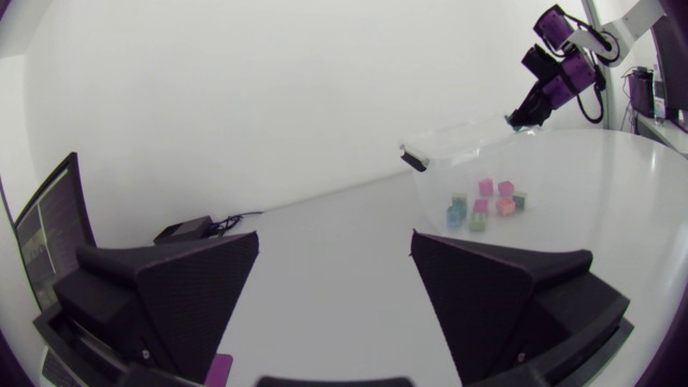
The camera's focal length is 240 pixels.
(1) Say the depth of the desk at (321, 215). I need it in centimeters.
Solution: 66.7 centimeters
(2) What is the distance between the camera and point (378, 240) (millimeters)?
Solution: 485 millimeters
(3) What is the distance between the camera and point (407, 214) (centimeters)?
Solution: 53.8 centimeters
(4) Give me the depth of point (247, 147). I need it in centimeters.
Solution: 75.3 centimeters
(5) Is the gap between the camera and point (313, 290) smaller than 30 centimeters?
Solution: No
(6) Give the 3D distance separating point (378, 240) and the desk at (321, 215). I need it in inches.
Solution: 8.8 inches
